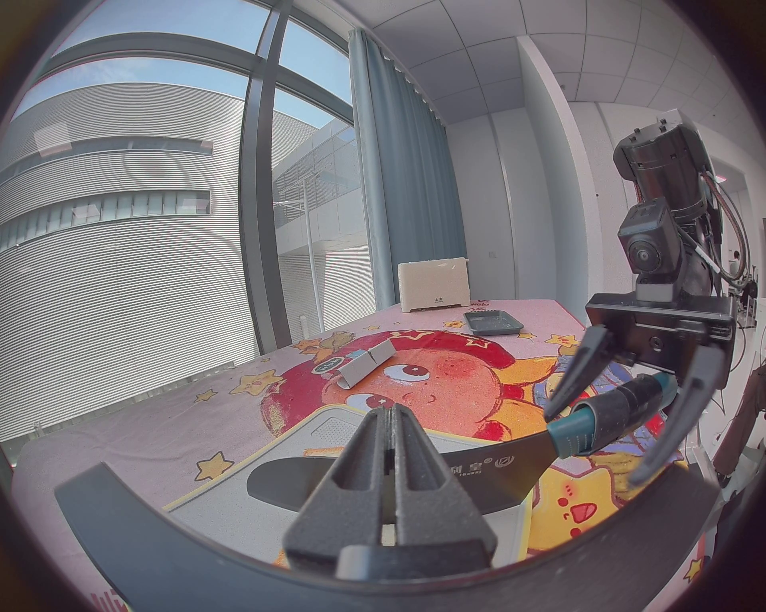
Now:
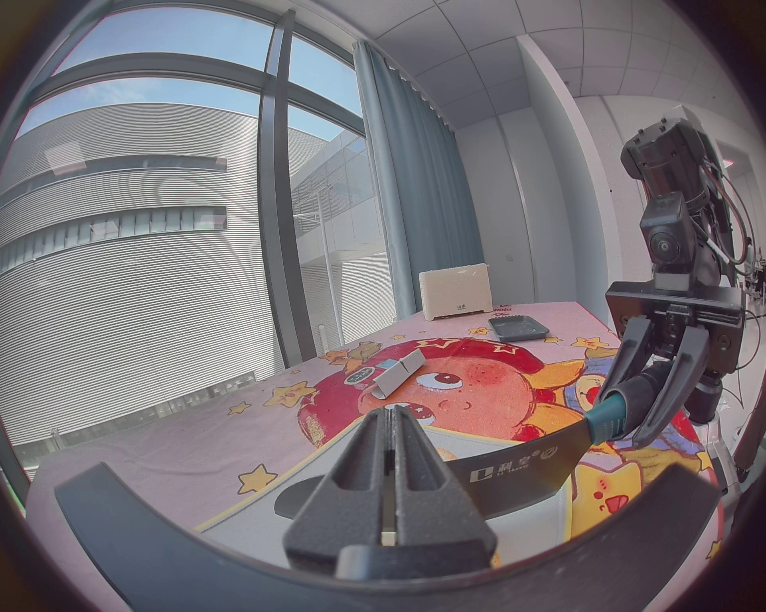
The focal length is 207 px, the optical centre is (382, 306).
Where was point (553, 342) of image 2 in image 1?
[527, 337]
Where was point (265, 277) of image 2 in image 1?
[242, 265]
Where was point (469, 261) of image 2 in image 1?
[450, 255]
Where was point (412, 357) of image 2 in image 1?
[381, 348]
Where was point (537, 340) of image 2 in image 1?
[511, 335]
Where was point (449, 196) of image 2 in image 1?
[435, 190]
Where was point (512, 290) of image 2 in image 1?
[492, 287]
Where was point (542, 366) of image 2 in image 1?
[513, 361]
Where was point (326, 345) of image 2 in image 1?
[307, 336]
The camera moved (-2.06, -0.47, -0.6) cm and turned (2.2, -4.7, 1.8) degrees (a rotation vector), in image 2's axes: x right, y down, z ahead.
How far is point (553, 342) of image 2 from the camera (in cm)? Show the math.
Same point in image 1: (527, 337)
Lens distortion: too large to triangulate
Estimated depth ≈ 30.6 cm
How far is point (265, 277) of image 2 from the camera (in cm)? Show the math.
Same point in image 1: (242, 265)
Lens distortion: too large to triangulate
Estimated depth ≈ 74.6 cm
